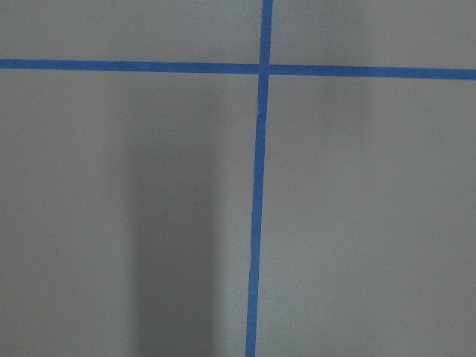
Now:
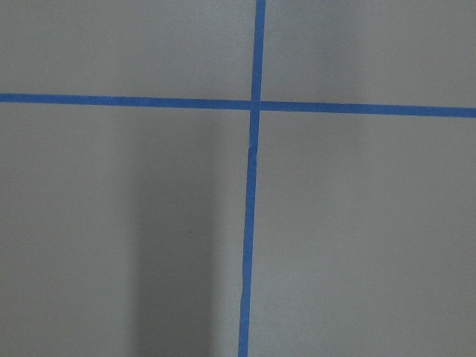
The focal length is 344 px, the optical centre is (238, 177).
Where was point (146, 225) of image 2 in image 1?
[150, 198]
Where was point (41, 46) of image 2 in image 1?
[33, 7]
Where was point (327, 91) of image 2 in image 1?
[341, 53]
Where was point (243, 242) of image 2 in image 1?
[251, 214]
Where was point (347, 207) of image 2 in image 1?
[361, 177]
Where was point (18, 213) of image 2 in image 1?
[15, 186]
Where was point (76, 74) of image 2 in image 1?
[72, 37]
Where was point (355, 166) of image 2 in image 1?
[370, 134]
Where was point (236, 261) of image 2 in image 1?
[244, 234]
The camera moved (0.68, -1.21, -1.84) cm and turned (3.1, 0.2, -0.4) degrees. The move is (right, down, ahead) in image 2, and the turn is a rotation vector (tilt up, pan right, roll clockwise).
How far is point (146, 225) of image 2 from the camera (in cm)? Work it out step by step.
Match in image 1: (150, 198)
Lens distortion: small
Corrected for the turn = (150, 198) rotated by (-3.1, -0.2, 0.4) degrees = (148, 216)
Parallax in y = 216 - 225 = -9 px, too small to triangulate
Depth ≈ 37.1 cm
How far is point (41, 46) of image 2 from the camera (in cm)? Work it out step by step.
Match in image 1: (33, 7)
Lens distortion: small
Corrected for the turn = (33, 7) rotated by (-3.1, -0.2, 0.4) degrees = (38, 28)
Parallax in y = 28 - 46 = -18 px
Pixels from centre = 28 - 177 = -149 px
Depth = (focal length × move down - pixels from centre × move ahead) / parallax = (344 × (-1.21) - (-149) × (-1.84)) / (-18) = (-416.24 - 274.16) / (-18) = -690.4 / (-18) = 38.4 cm
